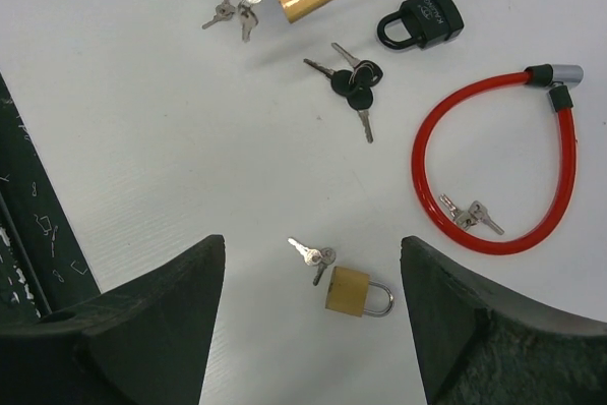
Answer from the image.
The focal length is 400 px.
The left-right offset of the silver key at pixel (479, 212) with respect to the end effector is 6.3 in to the right.
Depth-wise, along the approach, the smaller brass padlock at pixel (350, 284) lies in front of the fingers by 3.1 in.
To bring the tool in line with the smaller brass padlock at pixel (350, 284), nudge it right.
Along the gripper's pointing direction, the silver key at pixel (479, 212) lies ahead of the fingertips by 6.1 in.
